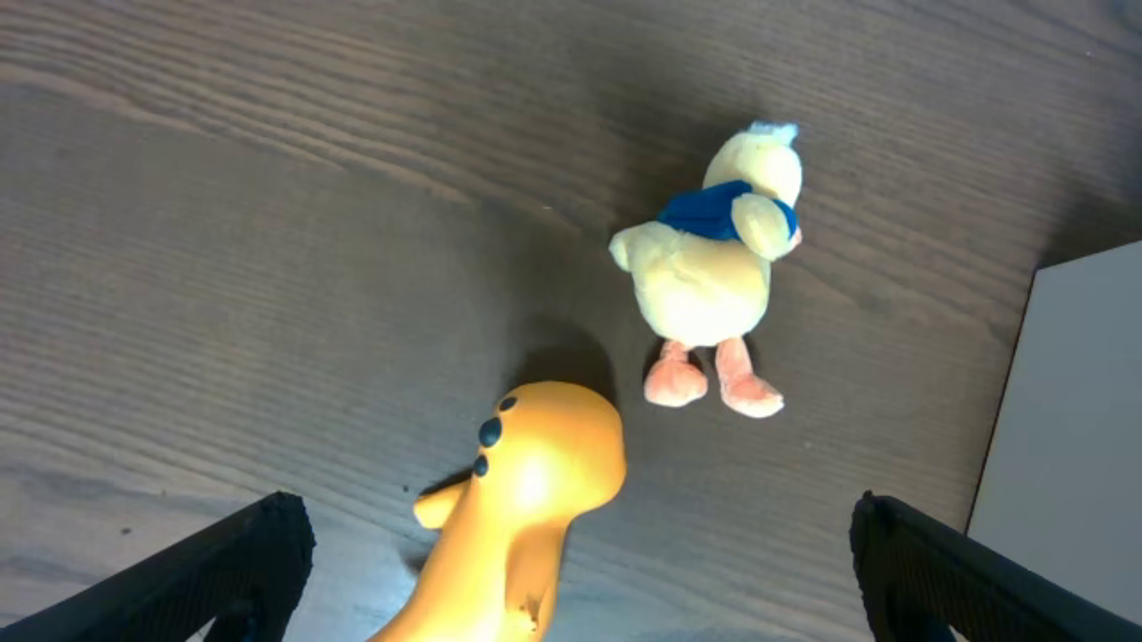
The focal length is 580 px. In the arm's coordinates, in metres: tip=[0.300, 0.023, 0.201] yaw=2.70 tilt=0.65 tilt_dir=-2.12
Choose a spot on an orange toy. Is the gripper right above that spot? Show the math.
Orange toy: at (548, 471)
Spot straight below the gripper: (544, 468)
Gap right in the image ≈ 0.002 m
Gap up in the image ≈ -0.001 m
Image right, in the arm's axes = (cos(yaw), sin(yaw)) = (cos(2.70), sin(2.70)) = (-0.904, 0.427)
Image up, in the arm's axes = (-sin(yaw), cos(yaw)) = (-0.427, -0.904)
Move = gap right × image right + gap up × image up = 0.002 × (-0.904, 0.427) + (-0.001) × (-0.427, -0.904) = (-0.001, 0.002) m
New position = tip + move = (0.300, 0.023) + (-0.001, 0.002) = (0.299, 0.025) m
Distance to move = √((-0.001)² + 0.002²) = 0.002 m
Lined up (within 0.02 m)? 0.002 < 0.02, so yes
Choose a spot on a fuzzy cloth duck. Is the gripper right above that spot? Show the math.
Fuzzy cloth duck: at (696, 255)
Spot straight below the gripper: (544, 468)
Gap right in the image ≈ 0.066 m
Gap up in the image ≈ 0.093 m
Image right, in the arm's axes = (cos(yaw), sin(yaw)) = (cos(2.70), sin(2.70)) = (-0.904, 0.427)
Image up, in the arm's axes = (-sin(yaw), cos(yaw)) = (-0.427, -0.904)
Move = gap right × image right + gap up × image up = 0.066 × (-0.904, 0.427) + 0.093 × (-0.427, -0.904) = (-0.099, -0.056) m
New position = tip + move = (0.300, 0.023) + (-0.099, -0.056) = (0.201, -0.033) m
Distance to move = √((-0.099)² + (-0.056)²) = 0.114 m
Lined up (within 0.02 m)? 0.114 ≥ 0.02, so no
